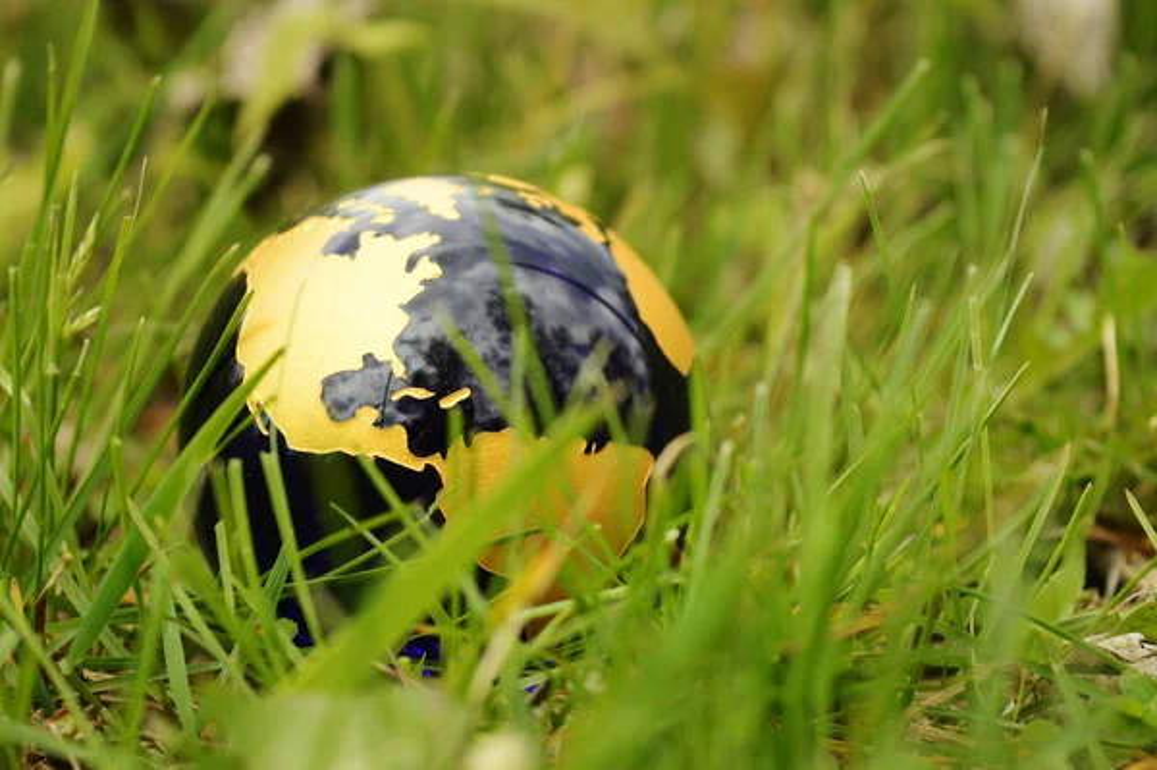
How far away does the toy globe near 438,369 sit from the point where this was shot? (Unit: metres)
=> Approximately 0.297 metres.
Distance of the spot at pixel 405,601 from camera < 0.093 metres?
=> No.
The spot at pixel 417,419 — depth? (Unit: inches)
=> Approximately 11.6 inches.
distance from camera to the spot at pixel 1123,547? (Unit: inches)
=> Approximately 13.3 inches.
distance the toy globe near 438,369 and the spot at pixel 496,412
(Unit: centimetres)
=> Approximately 1.1 centimetres.
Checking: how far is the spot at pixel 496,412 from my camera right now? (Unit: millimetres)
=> Approximately 295 millimetres.
